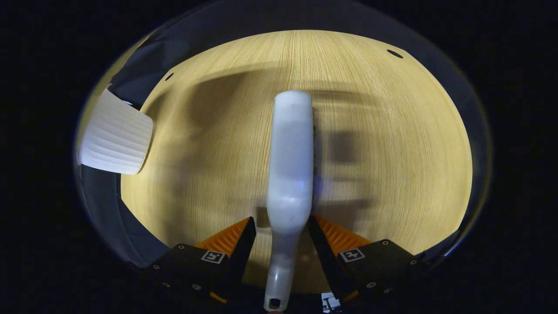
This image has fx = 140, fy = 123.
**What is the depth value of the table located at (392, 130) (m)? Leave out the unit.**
0.126

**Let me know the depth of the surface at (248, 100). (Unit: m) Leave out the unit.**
0.173

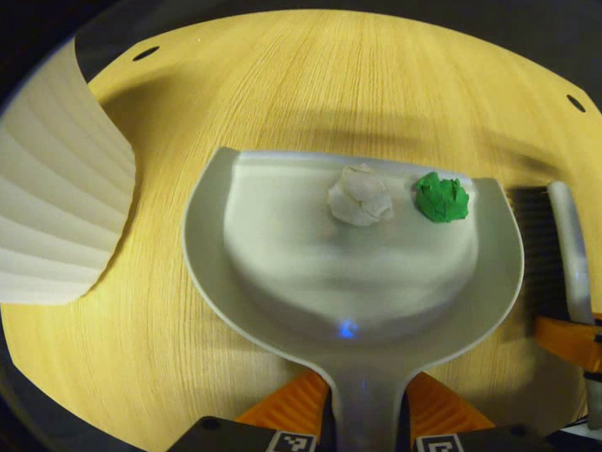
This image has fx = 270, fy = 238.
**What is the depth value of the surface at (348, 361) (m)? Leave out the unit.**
0.111

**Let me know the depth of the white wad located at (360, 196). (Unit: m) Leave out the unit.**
0.160

